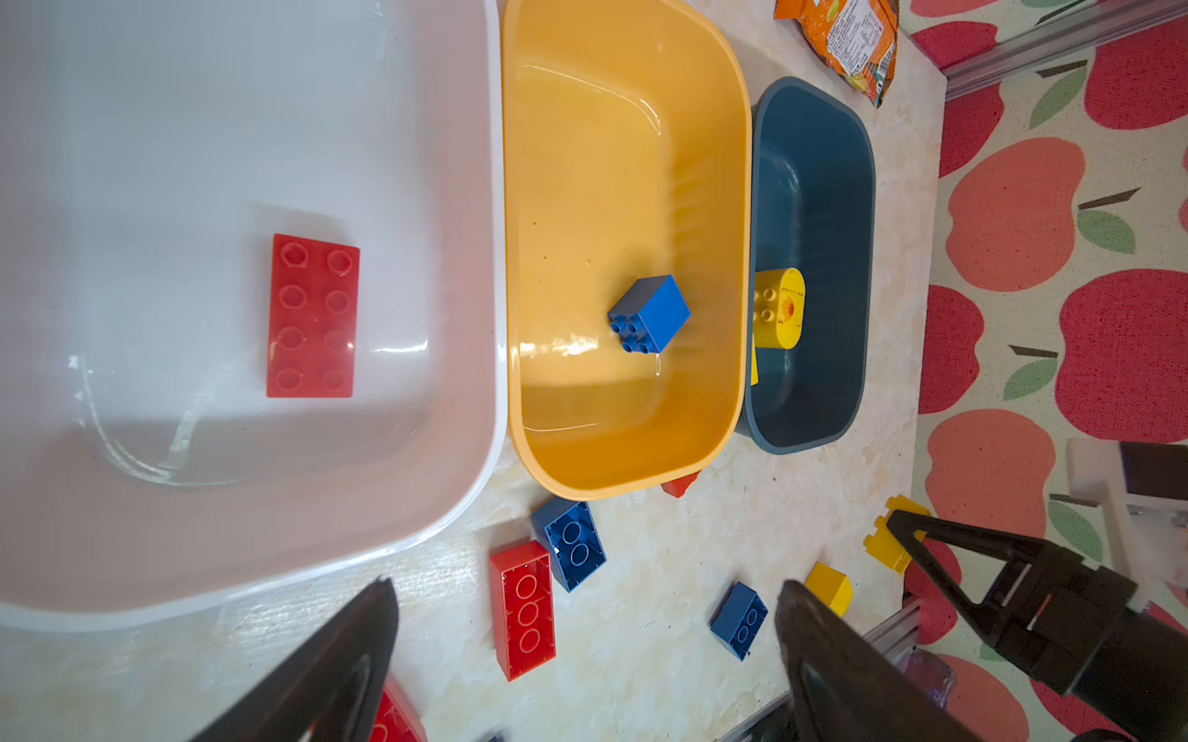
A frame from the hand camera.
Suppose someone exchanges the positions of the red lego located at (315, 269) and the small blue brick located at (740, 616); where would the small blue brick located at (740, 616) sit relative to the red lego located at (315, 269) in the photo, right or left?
Left
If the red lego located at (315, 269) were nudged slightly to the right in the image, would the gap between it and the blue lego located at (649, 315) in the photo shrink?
Yes
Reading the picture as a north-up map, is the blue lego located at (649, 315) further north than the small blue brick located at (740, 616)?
Yes
